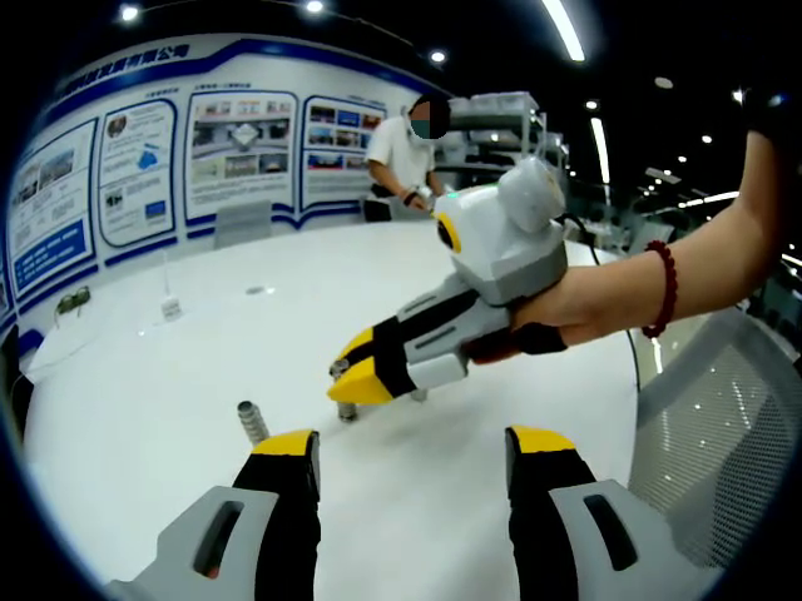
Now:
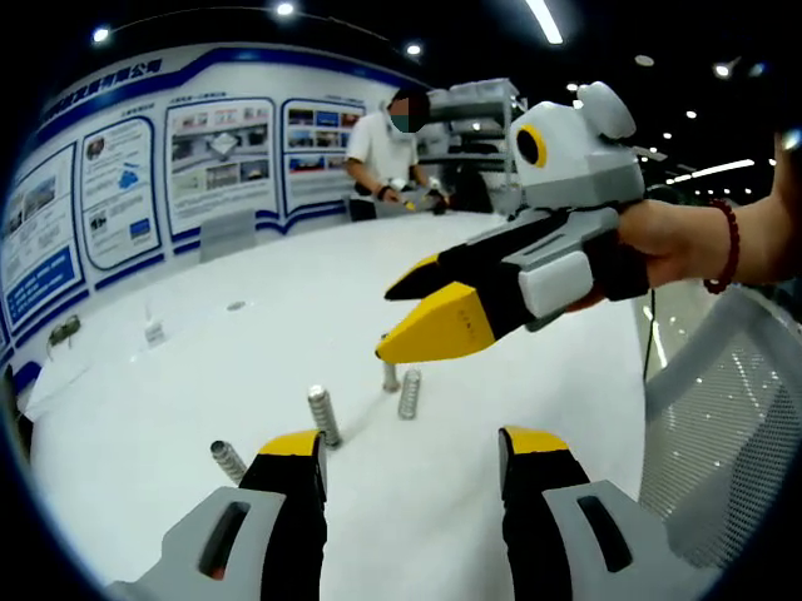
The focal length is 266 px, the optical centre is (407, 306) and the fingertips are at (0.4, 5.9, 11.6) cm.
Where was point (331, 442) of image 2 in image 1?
[347, 415]
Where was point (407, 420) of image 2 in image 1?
[418, 402]
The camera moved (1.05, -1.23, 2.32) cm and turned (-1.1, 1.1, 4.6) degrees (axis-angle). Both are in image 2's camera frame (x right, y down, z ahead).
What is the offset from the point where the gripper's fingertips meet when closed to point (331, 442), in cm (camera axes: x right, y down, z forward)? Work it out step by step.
Same point in image 1: (347, 415)
Lens distortion: too large to triangulate
Depth ≈ 18.1 cm
Right of the camera ≈ -5.9 cm
Down from the camera ≈ 10.5 cm
Offset = (right, down, depth) − fingertips = (-5.9, 10.5, 18.1) − (0.4, 5.9, 11.6) = (-6.3, 4.6, 6.5) cm
If I closed now, would that point be between the fingertips? no
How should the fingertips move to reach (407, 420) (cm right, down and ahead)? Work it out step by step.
Same point in image 1: (418, 402)
Lens distortion: small
Without the rotation = (418, 402) rotated by (1.1, -1.1, -4.6) degrees = (420, 395)
Shift in y = 395 − 420 = -25 px
Pixels from centre = 395 − 306 = 89 px
Depth = (focal length × move down − pixels from centre × move ahead) ÷ shift = (266 × (-1.23) − 89 × 2.32) ÷ (-25) = (-327.18 − 206.48) ÷ (-25) = -533.66 ÷ (-25) = 21.3 cm
Right of the camera ≈ 0.0 cm
Down from the camera ≈ 9.7 cm
Offset = (right, down, depth) − fingertips = (0.0, 9.7, 21.3) − (0.4, 5.9, 11.6) = (-0.4, 3.8, 9.7) cm
If I closed now, would that point be between the fingertips? no
